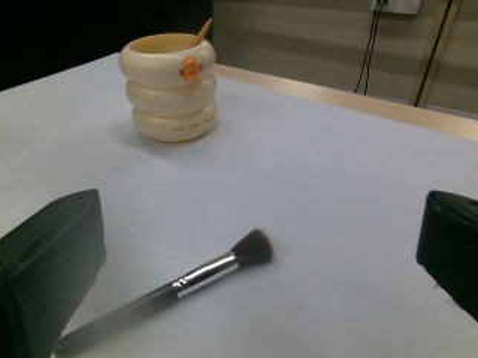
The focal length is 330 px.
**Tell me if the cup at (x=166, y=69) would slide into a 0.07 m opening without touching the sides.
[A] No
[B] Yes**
A

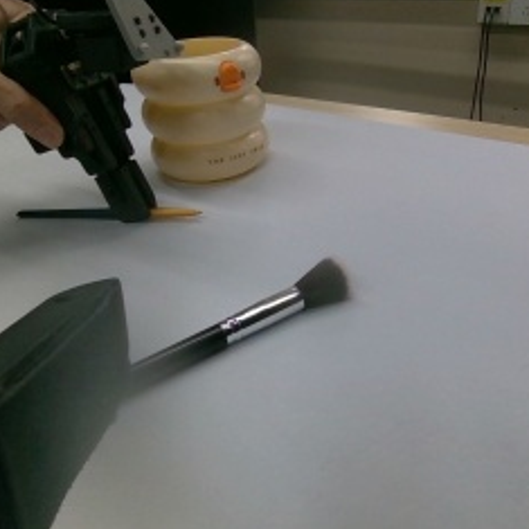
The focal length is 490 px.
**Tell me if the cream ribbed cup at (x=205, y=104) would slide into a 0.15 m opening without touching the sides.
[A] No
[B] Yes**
B

